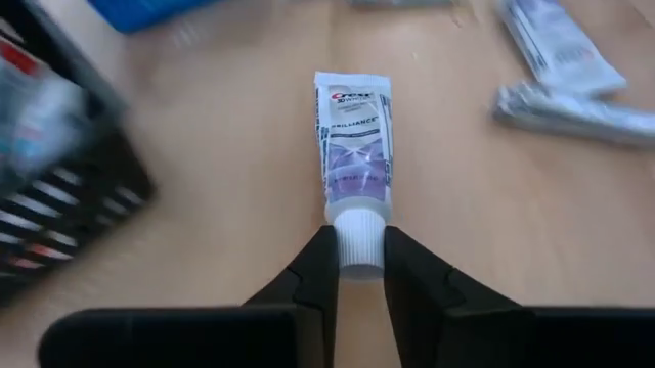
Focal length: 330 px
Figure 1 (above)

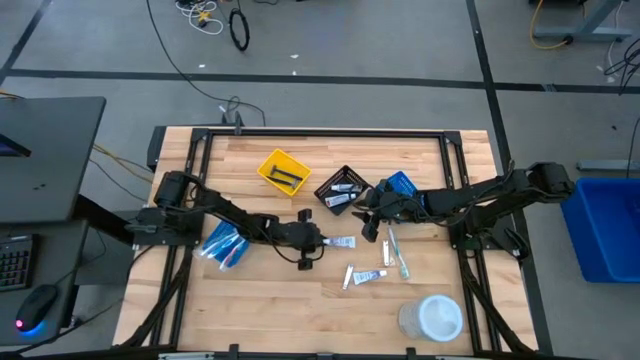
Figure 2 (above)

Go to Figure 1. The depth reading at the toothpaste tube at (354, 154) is 4.6 inches.
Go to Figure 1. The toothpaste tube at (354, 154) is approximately 0.9 inches in width.
